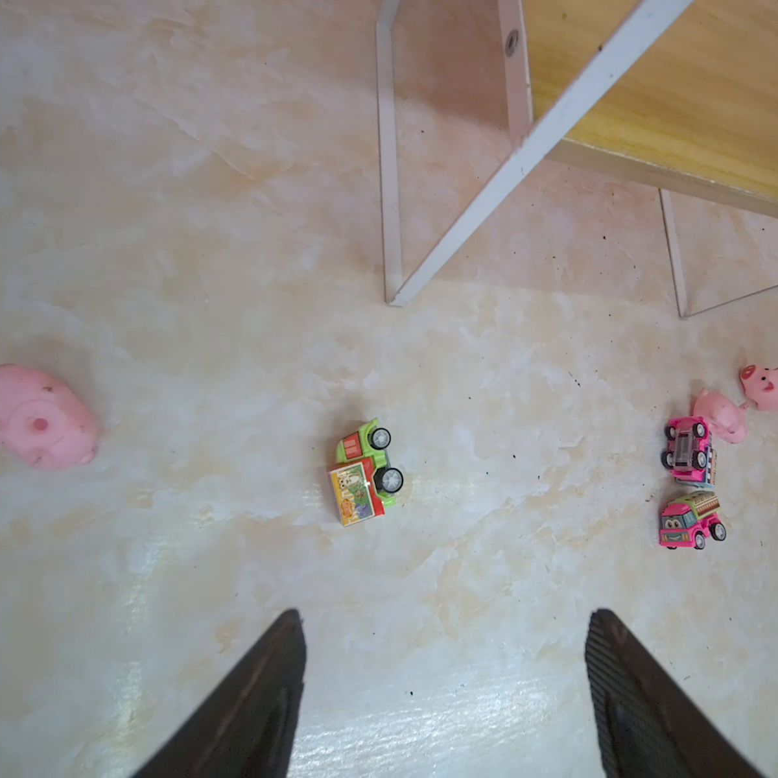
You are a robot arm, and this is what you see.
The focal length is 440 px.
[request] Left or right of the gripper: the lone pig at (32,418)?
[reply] left
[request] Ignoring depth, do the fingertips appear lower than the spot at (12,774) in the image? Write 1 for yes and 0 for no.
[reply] 0
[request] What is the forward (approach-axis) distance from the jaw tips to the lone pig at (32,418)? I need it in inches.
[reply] roughly 3.8 inches
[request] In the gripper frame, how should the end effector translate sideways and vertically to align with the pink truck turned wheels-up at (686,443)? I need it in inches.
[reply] right: 7.6 inches, down: 4.5 inches
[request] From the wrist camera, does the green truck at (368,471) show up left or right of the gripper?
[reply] left
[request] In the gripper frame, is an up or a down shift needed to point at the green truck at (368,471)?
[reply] down
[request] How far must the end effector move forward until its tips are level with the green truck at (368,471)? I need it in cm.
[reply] roughly 12.9 centimetres
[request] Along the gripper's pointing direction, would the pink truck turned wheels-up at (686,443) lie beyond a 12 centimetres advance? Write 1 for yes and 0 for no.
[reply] 1
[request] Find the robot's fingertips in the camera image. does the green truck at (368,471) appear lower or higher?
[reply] higher
